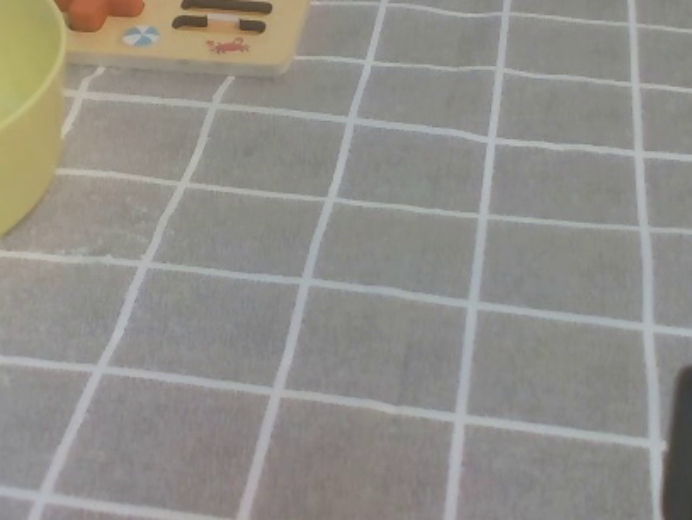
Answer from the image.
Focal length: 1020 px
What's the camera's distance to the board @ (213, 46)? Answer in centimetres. 39
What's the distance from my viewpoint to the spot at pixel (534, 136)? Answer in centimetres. 36
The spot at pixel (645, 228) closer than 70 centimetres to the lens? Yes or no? Yes.
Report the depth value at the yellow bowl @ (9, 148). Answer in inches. 12
